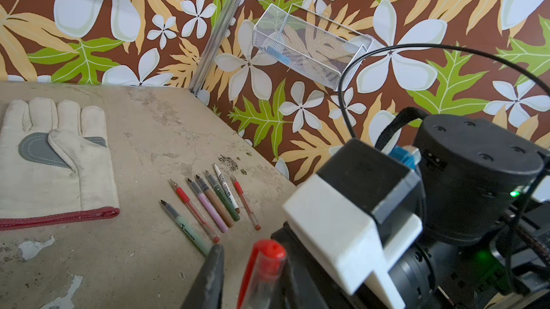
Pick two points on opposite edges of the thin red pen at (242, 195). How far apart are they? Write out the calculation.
True span ≈ 13.2 cm
Edge pixels: (232, 175), (259, 229)
Apparent span = sqrt((259 - 232)^2 + (229 - 175)^2) = 60 px
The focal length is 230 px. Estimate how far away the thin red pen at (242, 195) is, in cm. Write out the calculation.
Depth = focal length * true span / apparent span = 230 * 13.2 / 60 = 50.6 cm
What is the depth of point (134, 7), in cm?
56.2
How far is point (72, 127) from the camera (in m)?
0.400
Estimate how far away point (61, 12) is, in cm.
45.8
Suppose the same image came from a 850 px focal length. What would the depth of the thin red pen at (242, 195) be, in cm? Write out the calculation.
Depth = focal length * true span / apparent span = 850 * 13.2 / 60 = 187.0 cm
